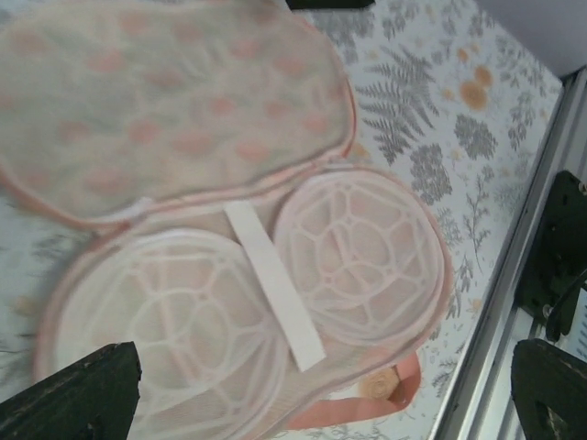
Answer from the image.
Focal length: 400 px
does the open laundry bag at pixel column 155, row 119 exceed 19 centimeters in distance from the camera Yes
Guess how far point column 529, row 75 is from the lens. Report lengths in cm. 51.9
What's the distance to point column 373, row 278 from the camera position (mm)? 355
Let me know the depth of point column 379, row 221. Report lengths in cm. 36.8
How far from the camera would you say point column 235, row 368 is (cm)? 29.9
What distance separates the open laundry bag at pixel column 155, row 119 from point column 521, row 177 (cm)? 40.7
